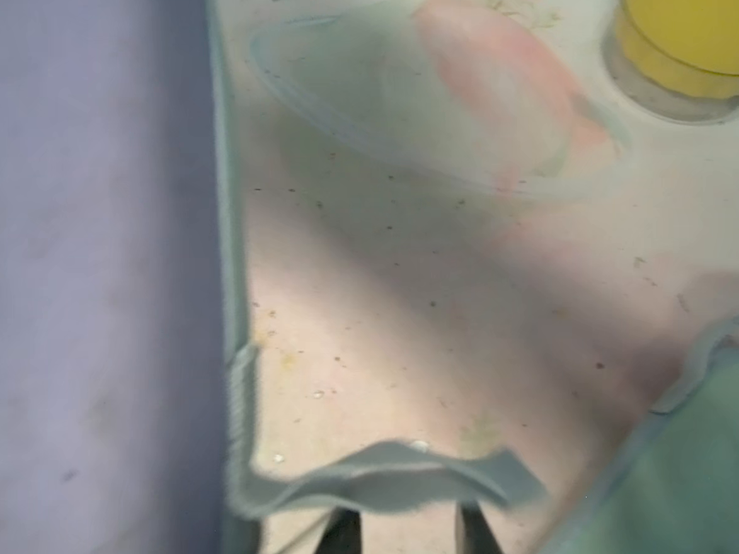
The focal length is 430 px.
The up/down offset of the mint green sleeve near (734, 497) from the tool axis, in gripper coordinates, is 6.9 cm down.
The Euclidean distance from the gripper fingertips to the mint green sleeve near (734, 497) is 16.4 cm.
